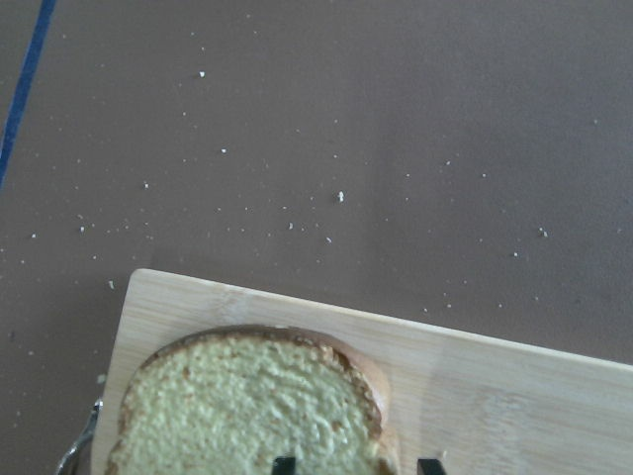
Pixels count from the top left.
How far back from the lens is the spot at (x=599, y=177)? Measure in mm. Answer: 183
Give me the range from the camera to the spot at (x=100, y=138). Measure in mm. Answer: 241
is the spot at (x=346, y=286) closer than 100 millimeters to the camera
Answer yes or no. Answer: no
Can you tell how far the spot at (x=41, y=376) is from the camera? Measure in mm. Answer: 230
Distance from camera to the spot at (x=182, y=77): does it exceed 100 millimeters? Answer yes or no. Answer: yes
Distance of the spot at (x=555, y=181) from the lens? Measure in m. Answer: 0.187
